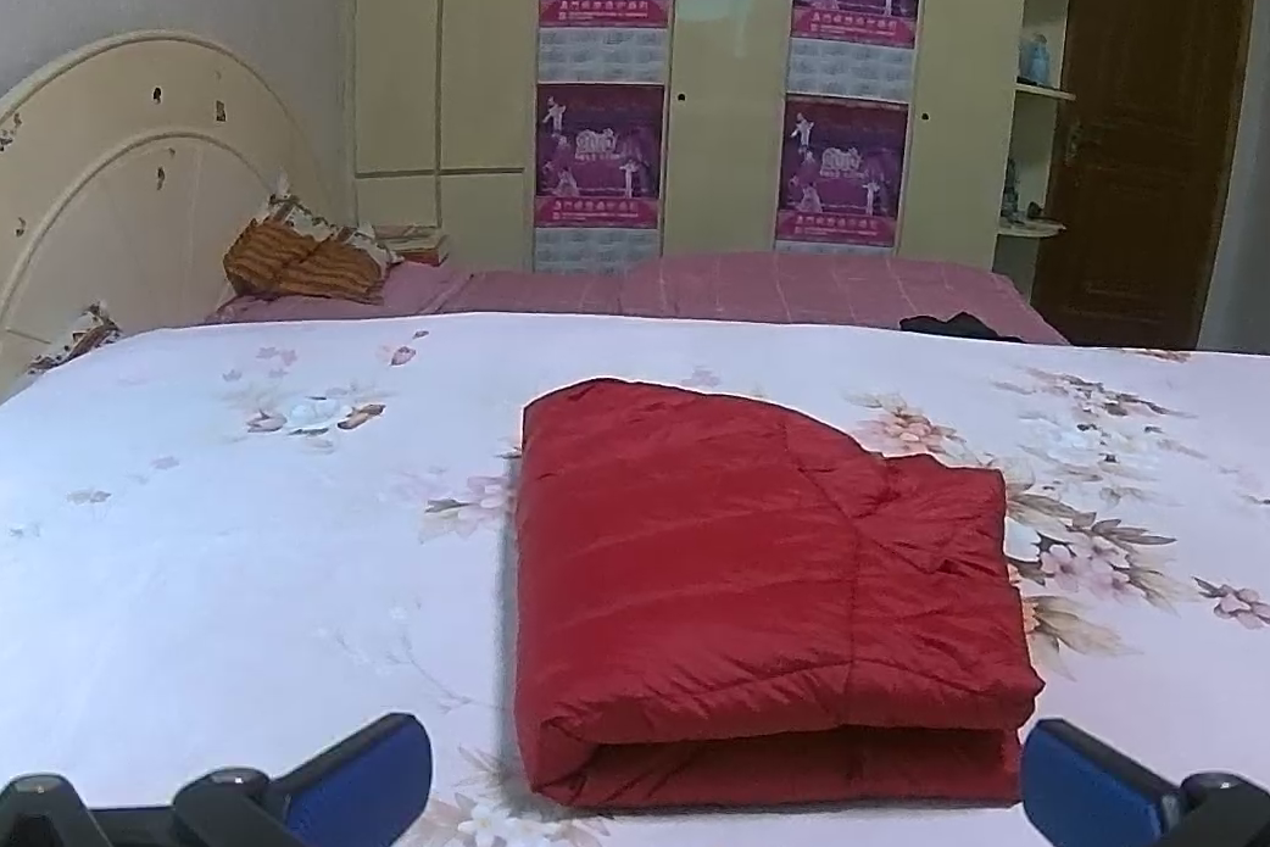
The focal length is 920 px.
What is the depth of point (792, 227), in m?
2.735
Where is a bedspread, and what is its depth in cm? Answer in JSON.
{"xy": [205, 547], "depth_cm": 48.7}
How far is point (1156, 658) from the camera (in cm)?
47.0
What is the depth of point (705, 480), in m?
0.457
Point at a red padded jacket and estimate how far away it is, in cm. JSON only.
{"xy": [753, 608], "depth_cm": 36.3}
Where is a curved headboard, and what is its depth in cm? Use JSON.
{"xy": [111, 179], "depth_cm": 122.7}
